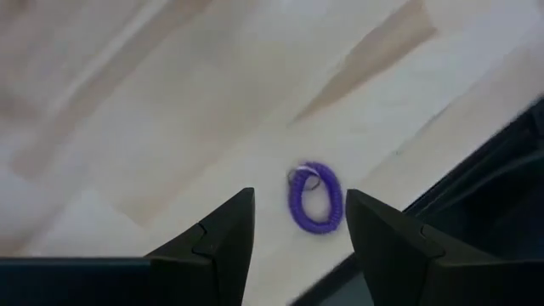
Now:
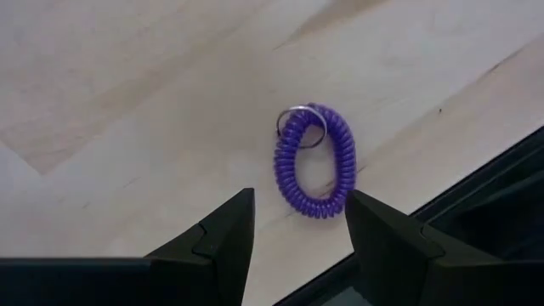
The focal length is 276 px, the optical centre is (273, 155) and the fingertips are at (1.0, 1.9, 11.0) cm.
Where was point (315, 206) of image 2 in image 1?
[318, 226]
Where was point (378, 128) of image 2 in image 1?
[355, 170]
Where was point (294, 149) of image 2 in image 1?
[300, 192]
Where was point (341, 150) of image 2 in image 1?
[332, 189]
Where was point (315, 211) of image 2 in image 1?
[318, 230]
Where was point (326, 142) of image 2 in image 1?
[321, 185]
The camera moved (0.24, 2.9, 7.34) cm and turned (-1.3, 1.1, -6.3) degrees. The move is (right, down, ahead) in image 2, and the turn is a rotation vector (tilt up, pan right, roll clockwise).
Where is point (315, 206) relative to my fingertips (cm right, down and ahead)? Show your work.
In image 1: (318, 226)
Lens distortion: small, but the parallax is too slight for a reliable depth
Depth: about 14.8 cm
Right of the camera = (x - centre x) * depth / focal length = (315 - 273) * 14.8 / 276 = 2.3 cm
Down from the camera = (y - centre y) * depth / focal length = (206 - 155) * 14.8 / 276 = 2.7 cm
Offset = (right, down, depth) - fingertips = (2.3, 2.7, 14.8) - (1.0, 1.9, 11.0) = (1.3, 0.8, 3.8) cm
Between the fingers? no
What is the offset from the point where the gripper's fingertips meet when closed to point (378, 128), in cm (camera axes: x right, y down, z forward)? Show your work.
In image 1: (355, 170)
Lens distortion: small
With the camera's turn undone = (355, 170) rotated by (1.3, -1.1, 6.3) degrees = (347, 172)
Parallax in y = 172 - 128 = 44 px
Pixels from centre = 172 - 155 = 17 px
Depth = (focal length * move down - pixels from centre * move ahead) / parallax = (276 * 2.9 - 17 * 7.34) / 44 = (800.4 - 124.78) / 44 = 675.62 / 44 = 15.4 cm
Right of the camera = (x - centre x) * depth / focal length = (378 - 273) * 15.4 / 276 = 5.9 cm
Down from the camera = (y - centre y) * depth / focal length = (128 - 155) * 15.4 / 276 = -1.5 cm
Offset = (right, down, depth) - fingertips = (5.9, -1.5, 15.4) - (1.0, 1.9, 11.0) = (4.9, -3.4, 4.4) cm
Between the fingers? no
